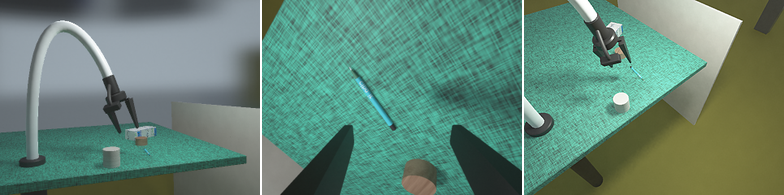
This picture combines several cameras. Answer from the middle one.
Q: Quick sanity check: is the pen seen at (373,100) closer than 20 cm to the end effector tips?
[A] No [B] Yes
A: B
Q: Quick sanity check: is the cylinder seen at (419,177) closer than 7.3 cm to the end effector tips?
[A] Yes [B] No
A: B
